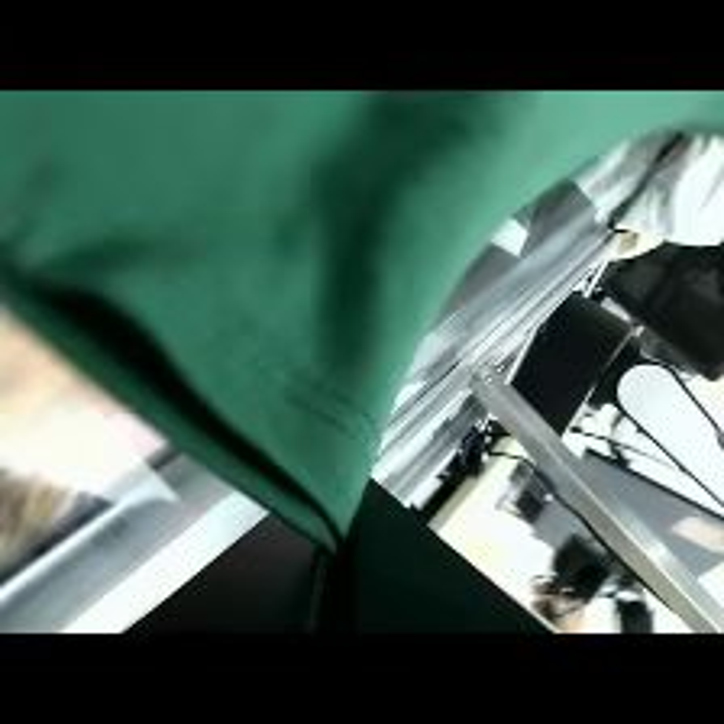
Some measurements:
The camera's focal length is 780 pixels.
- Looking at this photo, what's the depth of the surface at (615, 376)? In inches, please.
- 29.1 in
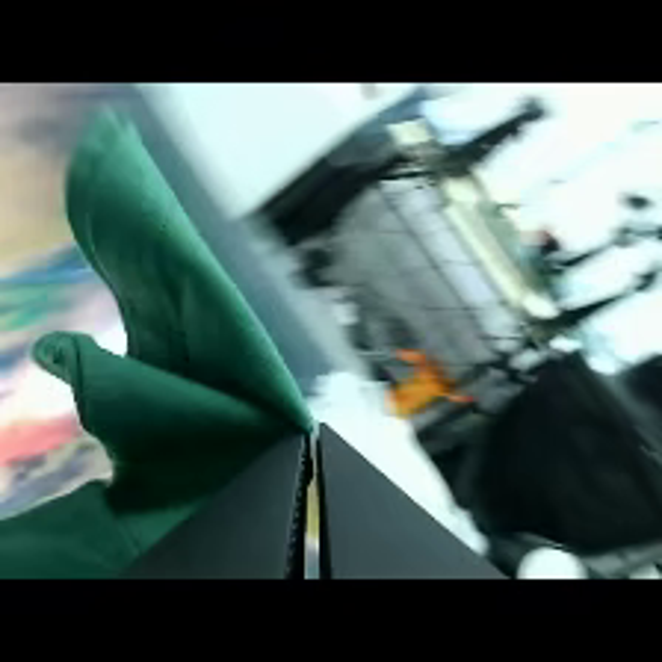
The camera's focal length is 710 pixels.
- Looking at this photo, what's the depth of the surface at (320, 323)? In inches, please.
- 46.6 in
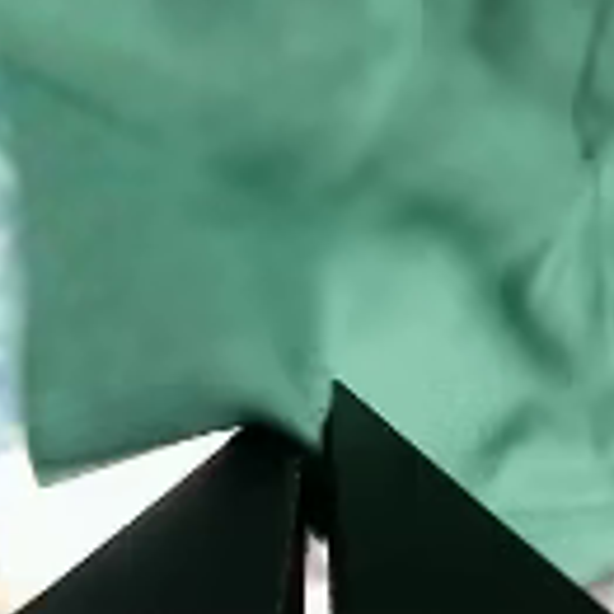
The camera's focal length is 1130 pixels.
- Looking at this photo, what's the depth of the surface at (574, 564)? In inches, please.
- 15.6 in
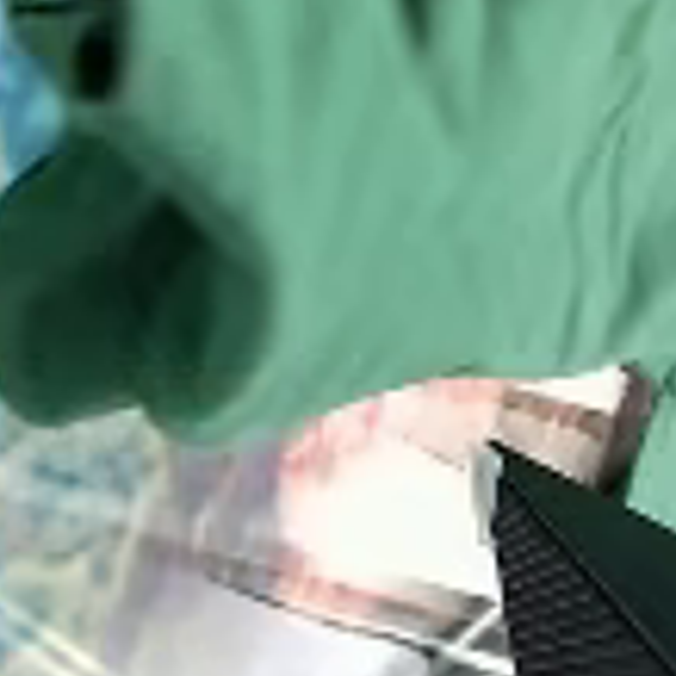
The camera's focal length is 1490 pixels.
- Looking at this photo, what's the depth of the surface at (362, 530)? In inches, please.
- 16.4 in
